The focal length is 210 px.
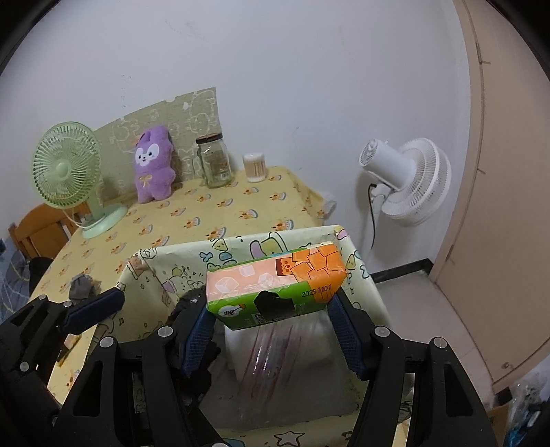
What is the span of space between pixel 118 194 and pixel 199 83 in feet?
1.570

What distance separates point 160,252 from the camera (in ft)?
0.559

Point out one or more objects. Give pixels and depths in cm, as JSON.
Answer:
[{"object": "orange-and-green tissue pack", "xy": [275, 285], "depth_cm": 9.7}, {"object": "open bin", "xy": [240, 243], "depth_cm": 17.3}]

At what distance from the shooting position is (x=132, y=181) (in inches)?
23.51

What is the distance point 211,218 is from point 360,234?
0.663m

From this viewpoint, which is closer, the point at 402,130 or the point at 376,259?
the point at 402,130

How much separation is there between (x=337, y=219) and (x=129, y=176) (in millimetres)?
781

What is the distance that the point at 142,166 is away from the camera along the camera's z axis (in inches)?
19.23

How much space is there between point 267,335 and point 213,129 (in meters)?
0.587

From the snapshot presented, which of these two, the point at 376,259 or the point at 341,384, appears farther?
the point at 376,259

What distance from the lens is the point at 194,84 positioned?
465mm

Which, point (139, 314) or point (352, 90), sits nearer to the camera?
point (139, 314)

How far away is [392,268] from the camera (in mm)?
1036

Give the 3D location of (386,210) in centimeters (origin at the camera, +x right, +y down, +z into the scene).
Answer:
(34.0, -7.5, 57.3)

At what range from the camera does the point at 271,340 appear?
15.8 cm

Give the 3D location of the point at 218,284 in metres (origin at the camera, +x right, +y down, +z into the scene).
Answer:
(-0.027, 0.024, 0.100)

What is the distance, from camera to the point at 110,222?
17.91 inches

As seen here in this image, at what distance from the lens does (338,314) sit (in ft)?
0.313
